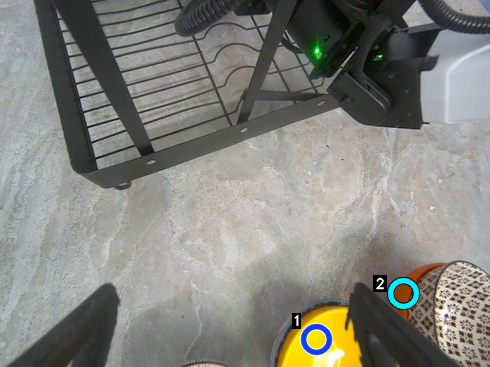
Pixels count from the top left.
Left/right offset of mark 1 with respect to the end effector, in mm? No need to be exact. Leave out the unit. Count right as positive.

70

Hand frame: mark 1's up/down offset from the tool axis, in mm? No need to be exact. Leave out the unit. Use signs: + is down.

128

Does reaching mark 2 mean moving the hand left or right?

right

